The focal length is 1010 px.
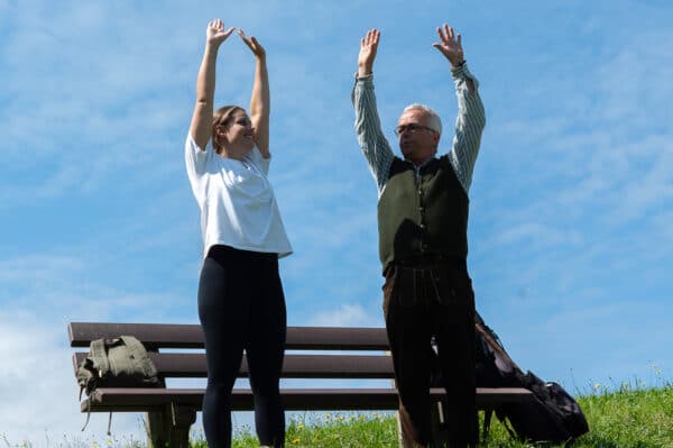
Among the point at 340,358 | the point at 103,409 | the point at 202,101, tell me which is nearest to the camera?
the point at 202,101

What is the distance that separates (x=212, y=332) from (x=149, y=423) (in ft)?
5.93

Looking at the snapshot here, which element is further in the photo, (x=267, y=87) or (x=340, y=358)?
(x=340, y=358)

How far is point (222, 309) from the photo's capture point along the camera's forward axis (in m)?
5.00

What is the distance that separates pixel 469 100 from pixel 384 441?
3.16 meters

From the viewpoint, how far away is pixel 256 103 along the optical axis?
224 inches

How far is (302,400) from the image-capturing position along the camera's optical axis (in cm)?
649

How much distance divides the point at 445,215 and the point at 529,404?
2.30 meters

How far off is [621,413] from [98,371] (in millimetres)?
4714

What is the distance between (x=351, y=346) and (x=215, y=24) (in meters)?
3.04

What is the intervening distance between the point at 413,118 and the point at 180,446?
2.47 metres

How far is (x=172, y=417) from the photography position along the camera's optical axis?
622 cm

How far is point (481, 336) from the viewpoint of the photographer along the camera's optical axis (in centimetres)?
737

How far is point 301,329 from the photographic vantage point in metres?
7.61

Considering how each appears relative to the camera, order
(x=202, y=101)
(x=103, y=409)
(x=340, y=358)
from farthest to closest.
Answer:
(x=340, y=358), (x=103, y=409), (x=202, y=101)

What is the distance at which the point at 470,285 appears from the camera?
5.57 metres

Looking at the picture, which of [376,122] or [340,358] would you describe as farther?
[340,358]

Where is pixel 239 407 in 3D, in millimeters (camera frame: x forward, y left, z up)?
(6227, 596, -1124)

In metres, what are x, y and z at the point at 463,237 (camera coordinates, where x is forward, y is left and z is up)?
(5.60, -0.70, -0.07)

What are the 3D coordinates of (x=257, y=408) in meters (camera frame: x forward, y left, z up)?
(5.12, 0.40, -0.93)

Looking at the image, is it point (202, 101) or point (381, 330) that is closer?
point (202, 101)

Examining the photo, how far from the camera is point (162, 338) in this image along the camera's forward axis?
712 cm

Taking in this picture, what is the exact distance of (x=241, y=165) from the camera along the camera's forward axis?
5395 mm
